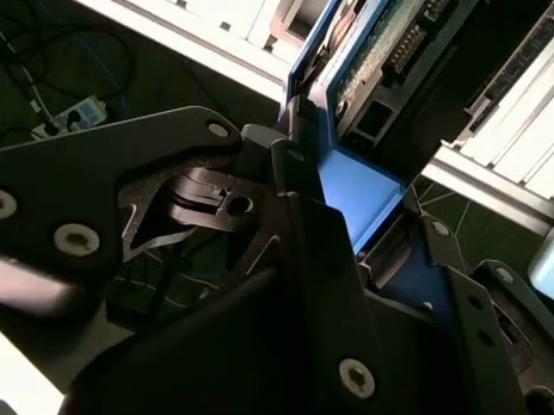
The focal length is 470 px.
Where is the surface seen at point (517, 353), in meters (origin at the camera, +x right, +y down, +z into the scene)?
(0.056, 0.034, 0.107)

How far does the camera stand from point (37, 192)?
0.241 ft

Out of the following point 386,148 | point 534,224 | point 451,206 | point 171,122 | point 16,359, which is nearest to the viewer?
point 16,359

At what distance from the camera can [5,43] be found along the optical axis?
49.75 inches

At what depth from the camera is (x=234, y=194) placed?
11.1 cm

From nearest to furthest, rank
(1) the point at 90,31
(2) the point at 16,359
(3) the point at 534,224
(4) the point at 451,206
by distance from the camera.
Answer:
(2) the point at 16,359
(3) the point at 534,224
(1) the point at 90,31
(4) the point at 451,206

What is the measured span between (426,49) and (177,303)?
5.648ft

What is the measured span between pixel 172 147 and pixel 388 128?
2.29 inches

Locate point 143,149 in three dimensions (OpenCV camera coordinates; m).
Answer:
(-0.026, -0.011, 0.093)

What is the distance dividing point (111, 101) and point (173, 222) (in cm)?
133.3

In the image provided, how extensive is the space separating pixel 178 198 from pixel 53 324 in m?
0.043

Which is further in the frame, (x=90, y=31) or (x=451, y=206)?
(x=451, y=206)

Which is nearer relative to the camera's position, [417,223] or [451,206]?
[417,223]

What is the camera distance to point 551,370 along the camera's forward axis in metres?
0.100

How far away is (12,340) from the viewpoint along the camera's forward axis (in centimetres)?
6.5

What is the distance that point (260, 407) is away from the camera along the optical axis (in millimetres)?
65

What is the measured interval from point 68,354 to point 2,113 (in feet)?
5.031

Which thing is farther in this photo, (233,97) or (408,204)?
(233,97)

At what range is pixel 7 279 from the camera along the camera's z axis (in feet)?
0.214

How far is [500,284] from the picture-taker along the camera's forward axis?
0.381ft

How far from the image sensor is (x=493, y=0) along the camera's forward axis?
102 mm

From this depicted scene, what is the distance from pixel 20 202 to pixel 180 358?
33 millimetres

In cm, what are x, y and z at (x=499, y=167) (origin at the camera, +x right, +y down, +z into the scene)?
(21.7, -3.9, 44.6)
